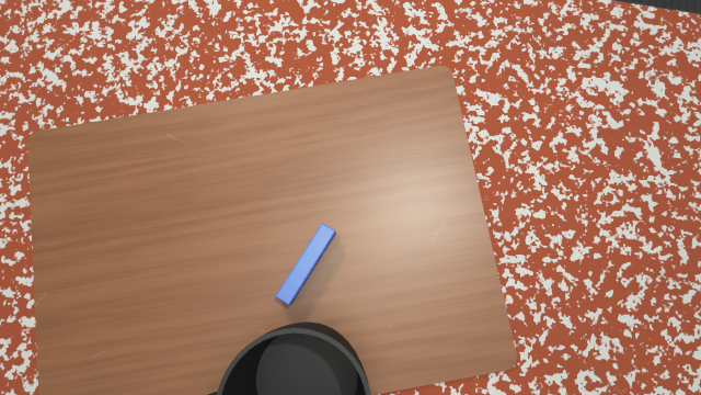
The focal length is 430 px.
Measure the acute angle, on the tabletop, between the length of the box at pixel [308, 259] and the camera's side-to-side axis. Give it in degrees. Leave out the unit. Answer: 58
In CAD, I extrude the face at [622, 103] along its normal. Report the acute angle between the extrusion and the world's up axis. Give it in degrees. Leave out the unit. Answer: 0
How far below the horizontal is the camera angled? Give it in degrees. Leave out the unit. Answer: 80
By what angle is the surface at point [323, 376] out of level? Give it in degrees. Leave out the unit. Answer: 0
